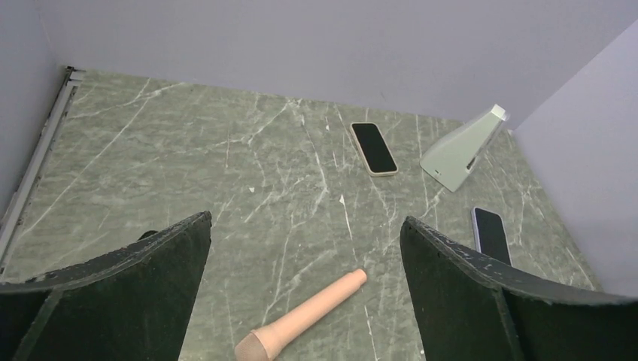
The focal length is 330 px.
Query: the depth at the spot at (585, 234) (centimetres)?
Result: 79.8 centimetres.
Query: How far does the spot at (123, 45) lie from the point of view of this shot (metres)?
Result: The spot at (123, 45) sits about 0.620 metres away.
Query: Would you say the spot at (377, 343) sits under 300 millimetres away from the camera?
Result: nope
